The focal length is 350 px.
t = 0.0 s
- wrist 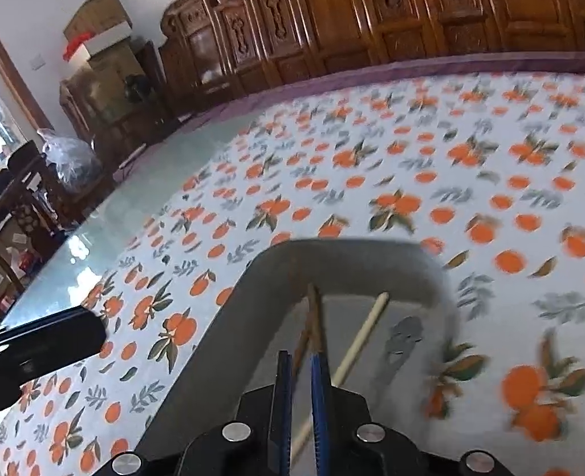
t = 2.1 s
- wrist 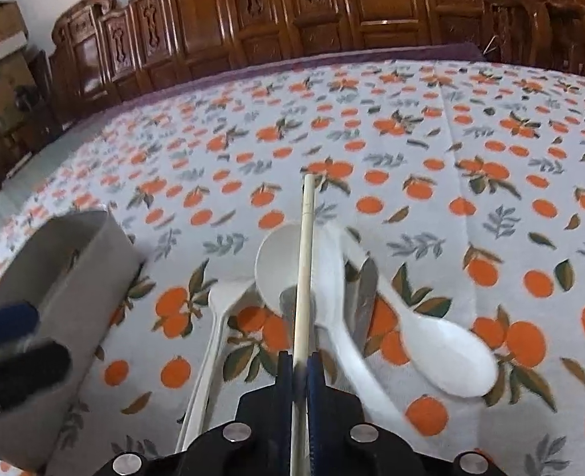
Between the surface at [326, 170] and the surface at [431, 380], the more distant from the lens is the surface at [326, 170].
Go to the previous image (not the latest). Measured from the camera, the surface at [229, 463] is 6.7 cm away.
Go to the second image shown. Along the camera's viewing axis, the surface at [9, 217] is 52.3 cm out.
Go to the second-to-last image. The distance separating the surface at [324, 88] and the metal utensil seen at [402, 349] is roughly 110.6 cm.
